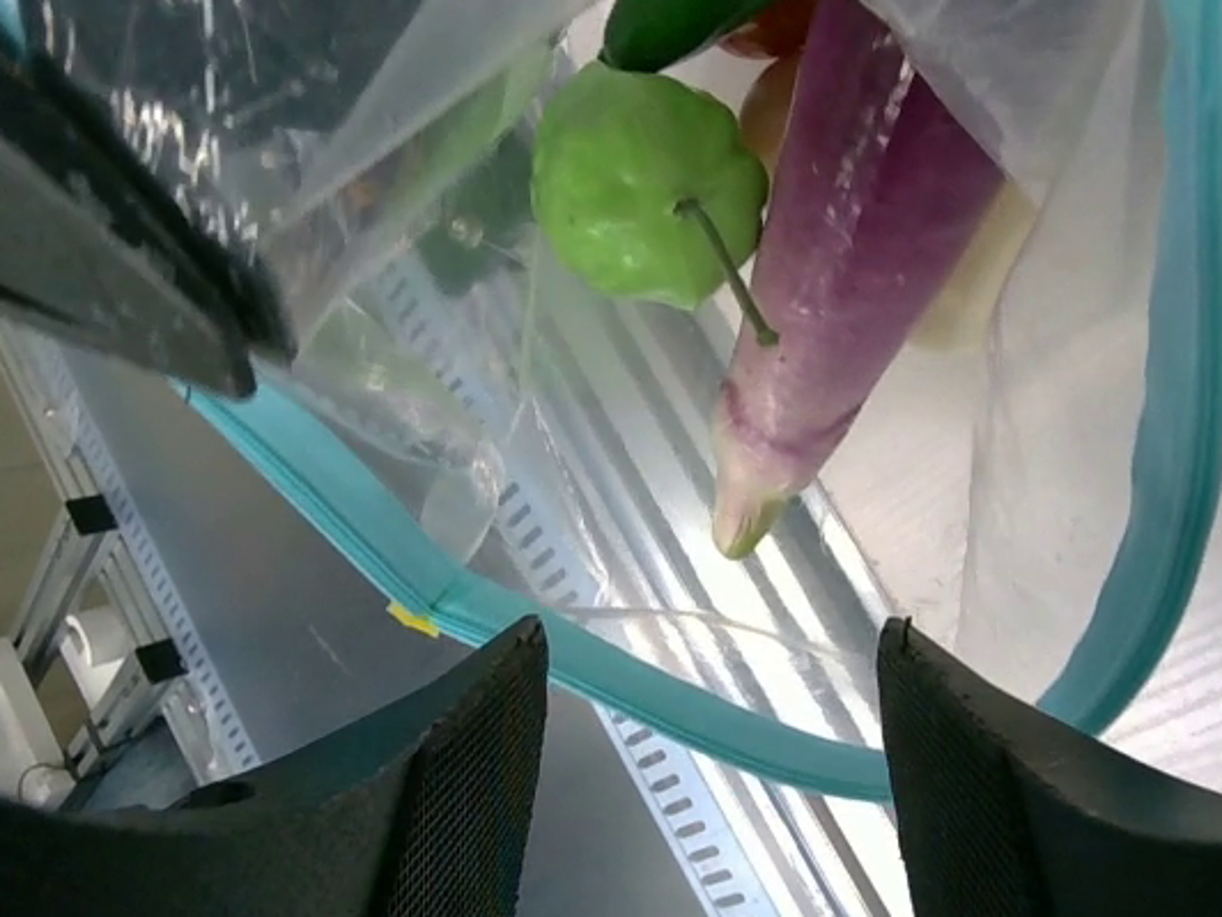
The green pepper at pixel (646, 178) is approximately 0.049 metres in width.
In this image, the depth of the green pepper at pixel (646, 178) is roughly 0.182 metres.
